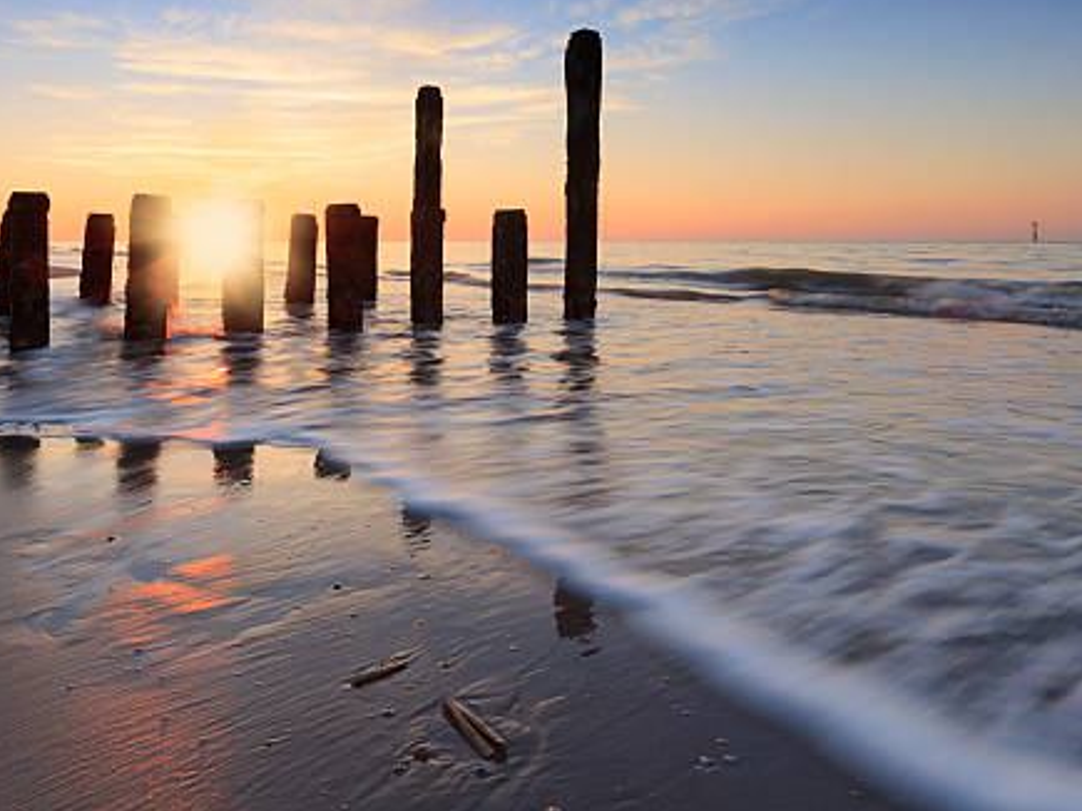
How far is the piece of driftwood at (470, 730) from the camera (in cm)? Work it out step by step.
Edges: (442, 702), (504, 759)
Real size ≈ 18.4 cm
Apparent size = sqrt((504 - 442)^2 + (759 - 702)^2) = 84 px
Focal length ≈ 840 px
Depth = focal length * real size / apparent size = 840 * 18.4 / 84 = 184.0 cm
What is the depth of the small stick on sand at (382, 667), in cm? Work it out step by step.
Edges: (346, 686), (416, 655)
Real size ≈ 19.2 cm
Apparent size = sqrt((416 - 346)^2 + (686 - 655)^2) = 77 px
Depth = focal length * real size / apparent size = 840 * 19.2 / 77 = 209.5 cm
